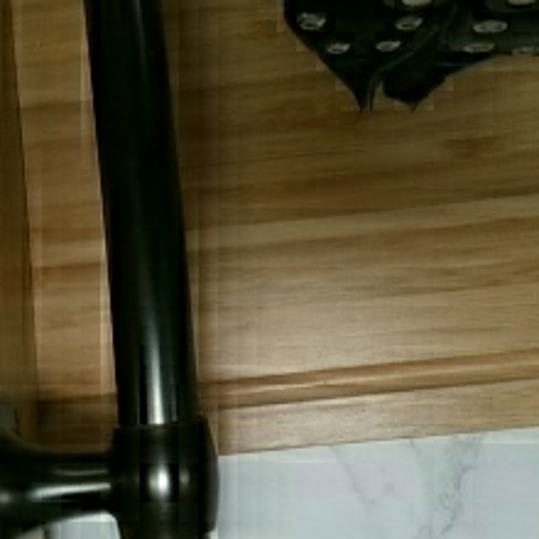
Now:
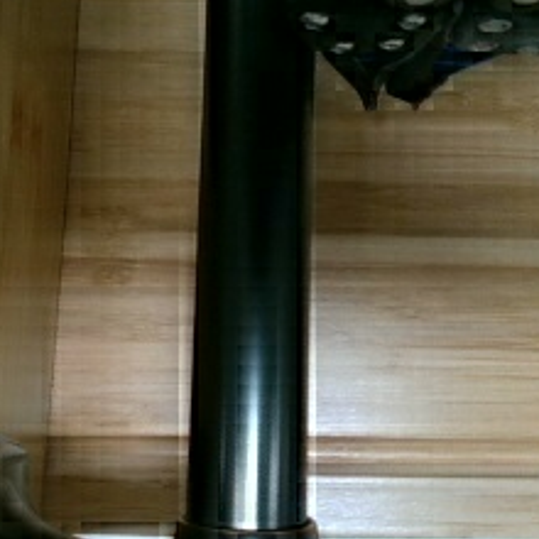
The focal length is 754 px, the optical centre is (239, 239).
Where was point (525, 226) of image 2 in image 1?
[344, 204]
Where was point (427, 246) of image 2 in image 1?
[272, 228]
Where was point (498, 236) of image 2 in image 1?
[325, 214]
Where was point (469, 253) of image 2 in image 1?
[304, 230]
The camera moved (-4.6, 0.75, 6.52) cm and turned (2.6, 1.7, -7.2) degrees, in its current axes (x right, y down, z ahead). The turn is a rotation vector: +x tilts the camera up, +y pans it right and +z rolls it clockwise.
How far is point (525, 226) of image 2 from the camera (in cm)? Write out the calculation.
In image 1: (344, 204)
Lens distortion: small
With the camera's turn undone = (344, 204) rotated by (-2.6, -1.7, 7.2) degrees = (323, 250)
Disparity in x = 323 - 525 = -202 px
Pixels from centre = 323 - 239 = 84 px
Depth = (focal length * move right - pixels from centre * move ahead) / disparity = (754 * (-4.6) - 84 * 6.52) / (-202) = (-3468.4 - 547.68) / (-202) = -4016.08 / (-202) = 19.9 cm
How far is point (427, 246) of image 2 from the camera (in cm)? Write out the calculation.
In image 1: (272, 228)
Lens distortion: small
With the camera's turn undone = (272, 228) rotated by (-2.6, -1.7, 7.2) degrees = (249, 265)
Disparity in x = 249 - 427 = -178 px
Pixels from centre = 249 - 239 = 10 px
Depth = (focal length * move right - pixels from centre * move ahead) / disparity = (754 * (-4.6) - 10 * 6.52) / (-178) = (-3468.4 - 65.2) / (-178) = -3533.6 / (-178) = 19.9 cm
